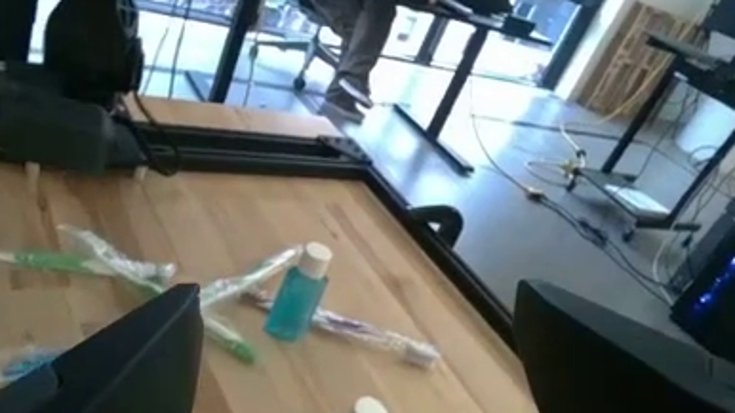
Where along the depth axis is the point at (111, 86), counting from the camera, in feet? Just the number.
1.9
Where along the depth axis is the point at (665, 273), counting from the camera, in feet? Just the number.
11.1
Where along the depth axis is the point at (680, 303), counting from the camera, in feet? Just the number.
9.7
